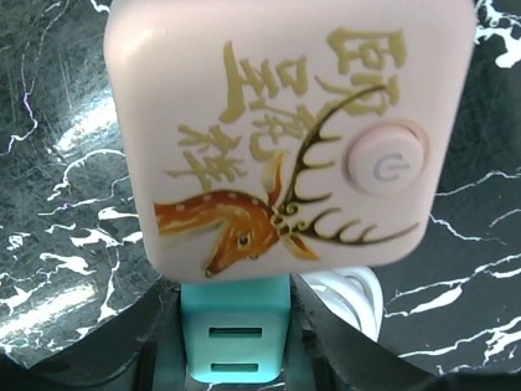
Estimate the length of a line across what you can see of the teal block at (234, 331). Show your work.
Real size ≈ 2.6 cm
Opposite edges: (184, 335), (287, 327)
Size in pixels = √((287 - 184)² + (335 - 327)²) = 103 px
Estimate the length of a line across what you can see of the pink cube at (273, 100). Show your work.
Real size ≈ 5.4 cm
Opposite edges: (116, 106), (459, 94)
Size in pixels = √((459 - 116)² + (106 - 94)²) = 343 px
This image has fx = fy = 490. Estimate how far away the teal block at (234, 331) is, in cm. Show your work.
Distance = focal length · real size / size in pixels = 490 · 2.6 / 103 = 12.4 cm
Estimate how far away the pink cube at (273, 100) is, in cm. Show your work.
Distance = focal length · real size / size in pixels = 490 · 5.4 / 343 = 7.7 cm
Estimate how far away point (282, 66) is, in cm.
7.0
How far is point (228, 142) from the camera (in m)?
0.077
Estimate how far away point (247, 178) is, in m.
0.081
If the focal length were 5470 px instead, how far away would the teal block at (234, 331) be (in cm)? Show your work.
Distance = focal length · real size / size in pixels = 5470 · 2.6 / 103 = 138.1 cm
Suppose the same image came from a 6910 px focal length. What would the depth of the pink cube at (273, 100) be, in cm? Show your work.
Distance = focal length · real size / size in pixels = 6910 · 5.4 / 343 = 108.8 cm
